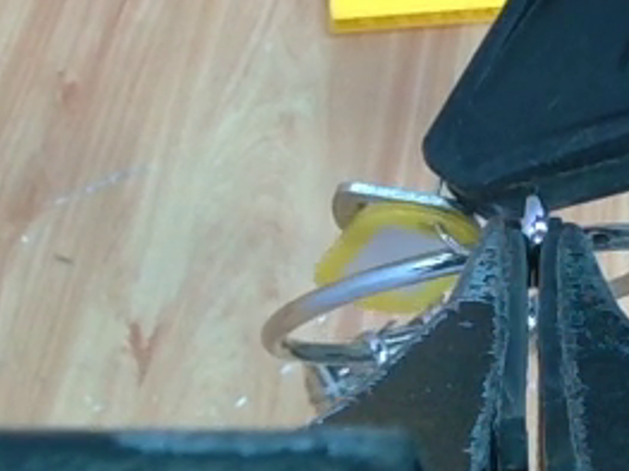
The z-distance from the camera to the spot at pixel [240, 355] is 0.44 metres.
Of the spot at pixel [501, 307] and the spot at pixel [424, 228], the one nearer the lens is the spot at pixel [501, 307].
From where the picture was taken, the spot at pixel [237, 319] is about 0.44 metres away.
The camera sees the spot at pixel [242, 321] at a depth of 0.44 metres.
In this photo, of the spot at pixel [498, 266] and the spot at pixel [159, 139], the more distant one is the spot at pixel [159, 139].
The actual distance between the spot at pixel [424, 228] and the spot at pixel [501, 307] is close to 0.06 metres.
